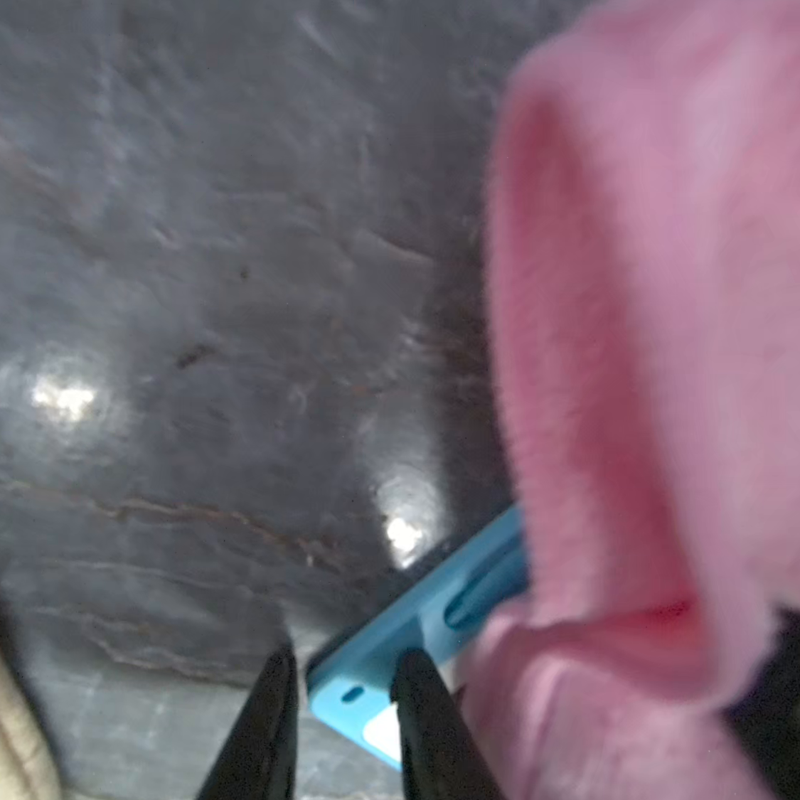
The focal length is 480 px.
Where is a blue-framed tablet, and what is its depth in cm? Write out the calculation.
Pixel: (433, 619)
Endpoints: (344, 735), (492, 520)
Apparent size = √((492 - 344)² + (735 - 520)²) = 261 px
True size ≈ 5.2 cm
Depth = focal length × true size / apparent size = 480 × 5.2 / 261 = 9.6 cm
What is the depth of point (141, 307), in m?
0.065
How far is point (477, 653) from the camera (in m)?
0.089
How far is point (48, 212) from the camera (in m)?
0.059
